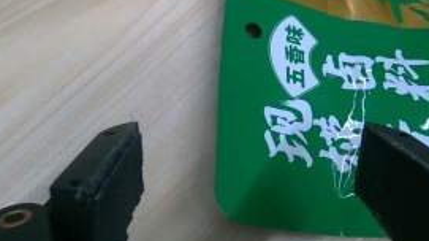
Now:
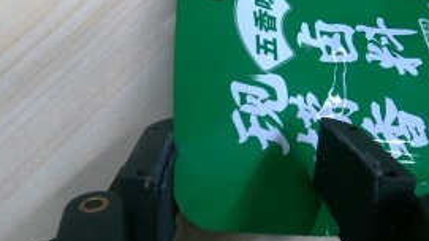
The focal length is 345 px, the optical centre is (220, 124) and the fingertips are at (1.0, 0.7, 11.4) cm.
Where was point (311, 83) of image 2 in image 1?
[333, 107]
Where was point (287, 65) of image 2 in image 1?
[312, 92]
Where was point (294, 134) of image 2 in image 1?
[316, 151]
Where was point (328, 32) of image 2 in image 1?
[350, 63]
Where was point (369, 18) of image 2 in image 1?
[388, 50]
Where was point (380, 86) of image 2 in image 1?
[395, 110]
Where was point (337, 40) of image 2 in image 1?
[358, 70]
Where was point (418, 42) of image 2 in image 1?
out of view
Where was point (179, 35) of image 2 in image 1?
[224, 64]
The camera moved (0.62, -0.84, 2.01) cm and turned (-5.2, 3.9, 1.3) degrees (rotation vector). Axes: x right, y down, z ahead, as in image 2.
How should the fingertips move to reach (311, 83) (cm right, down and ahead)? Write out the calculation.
Match in image 1: (333, 107)
Lens distortion: small
Without the rotation = (333, 107) rotated by (5.2, -3.9, -1.3) degrees = (308, 74)
Parallax in y = 74 − 83 = -9 px, too small to triangulate
Depth by eye ≈ 12.6 cm
Right of the camera = (x − centre x) × depth ÷ focal length = (311 − 220) × 12.6 ÷ 345 = 3.3 cm
Down from the camera = (y − centre y) × depth ÷ focal length = (83 − 124) × 12.6 ÷ 345 = -1.5 cm
From the fingertips = (right, down, depth) − fingertips = (3.3, -1.5, 12.6) − (1.0, 0.7, 11.4) = (2.3, -2.2, 1.2) cm
Between the fingers? no
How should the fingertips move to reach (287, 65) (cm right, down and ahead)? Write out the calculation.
Match in image 1: (312, 92)
Lens distortion: small
Without the rotation = (312, 92) rotated by (5.2, -3.9, -1.3) degrees = (287, 59)
Parallax in y = 59 − 65 = -6 px, too small to triangulate
Depth by eye ≈ 11.9 cm
Right of the camera = (x − centre x) × depth ÷ focal length = (287 − 220) × 11.9 ÷ 345 = 2.3 cm
Down from the camera = (y − centre y) × depth ÷ focal length = (65 − 124) × 11.9 ÷ 345 = -2.0 cm
From the fingertips = (right, down, depth) − fingertips = (2.3, -2.0, 11.9) − (1.0, 0.7, 11.4) = (1.3, -2.7, 0.5) cm
Between the fingers? no
